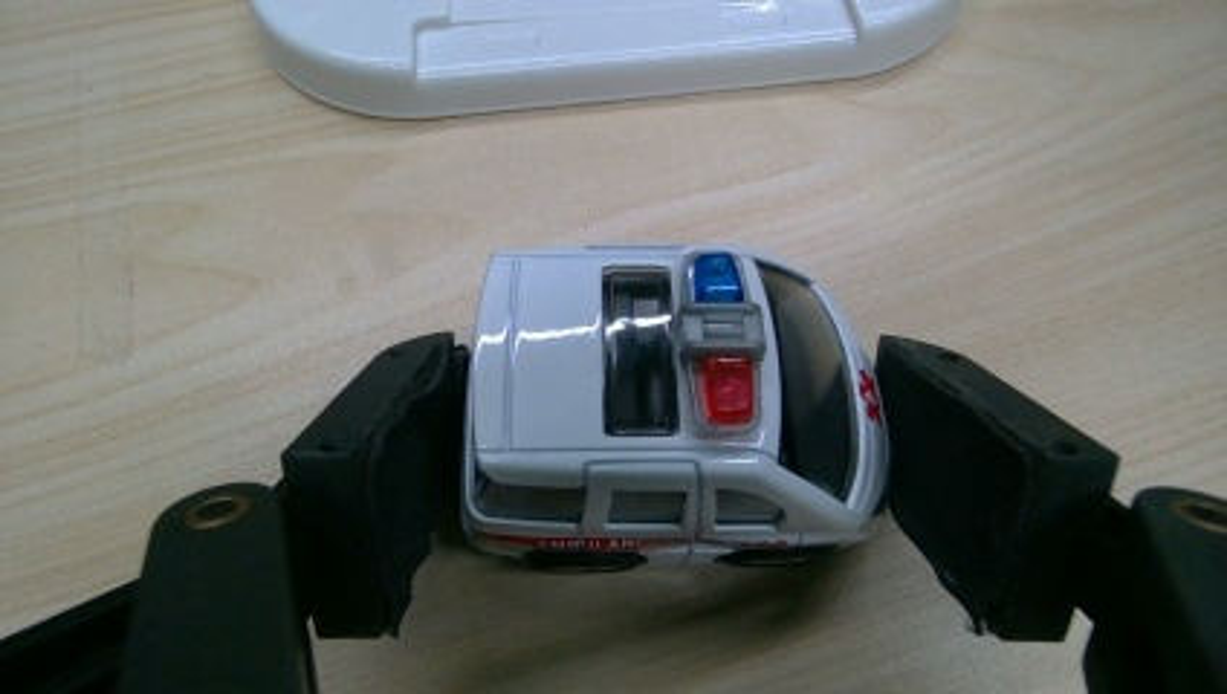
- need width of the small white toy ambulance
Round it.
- 5 cm
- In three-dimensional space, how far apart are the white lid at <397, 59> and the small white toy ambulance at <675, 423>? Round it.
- 10 cm
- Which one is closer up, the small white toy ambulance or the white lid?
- the small white toy ambulance
